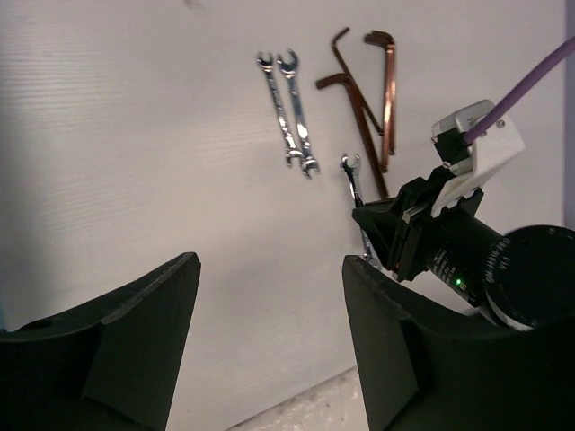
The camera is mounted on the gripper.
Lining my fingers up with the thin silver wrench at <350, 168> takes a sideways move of 8.3cm right.
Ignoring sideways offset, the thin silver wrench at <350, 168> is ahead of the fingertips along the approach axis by 23.0cm.
